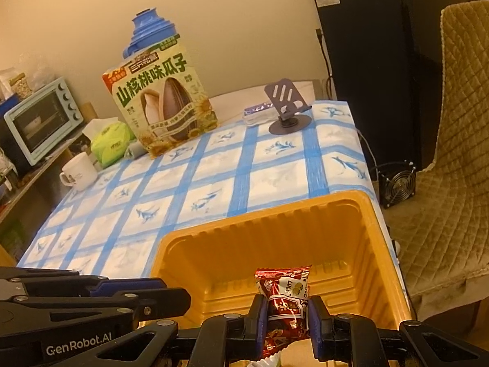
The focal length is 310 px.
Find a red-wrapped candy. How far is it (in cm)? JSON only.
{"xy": [284, 289], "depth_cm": 14.3}
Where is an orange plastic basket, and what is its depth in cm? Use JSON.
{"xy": [334, 233], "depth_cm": 29.8}
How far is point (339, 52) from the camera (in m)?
0.859
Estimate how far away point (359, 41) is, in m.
0.828
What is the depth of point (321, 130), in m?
0.535
